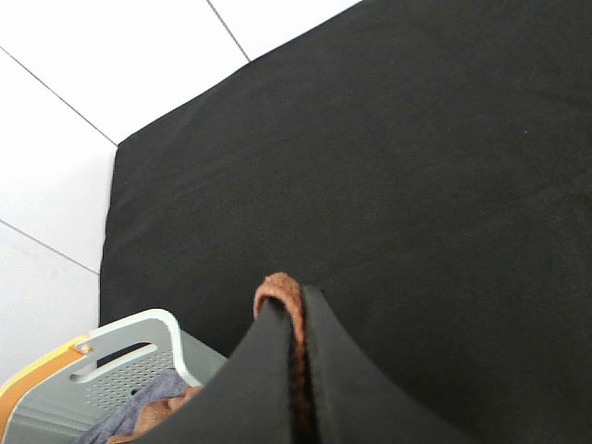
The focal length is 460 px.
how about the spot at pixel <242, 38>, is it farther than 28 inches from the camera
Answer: yes
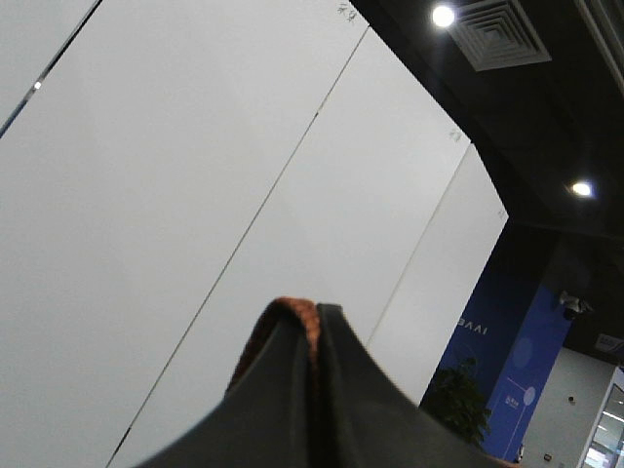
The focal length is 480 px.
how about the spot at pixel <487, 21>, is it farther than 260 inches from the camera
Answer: no
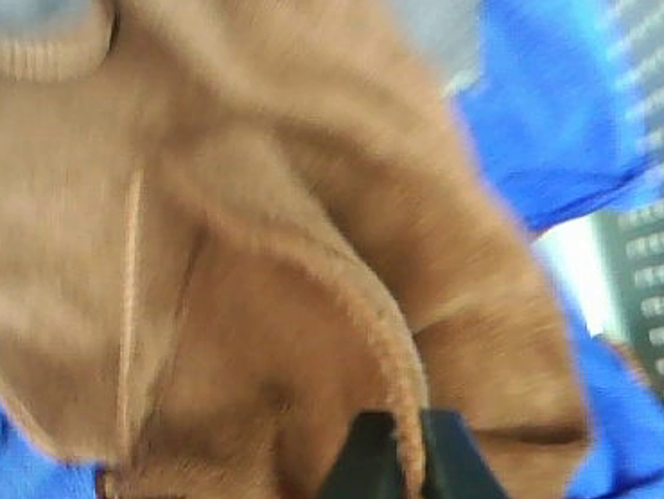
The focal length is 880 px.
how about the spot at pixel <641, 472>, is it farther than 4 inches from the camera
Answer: yes
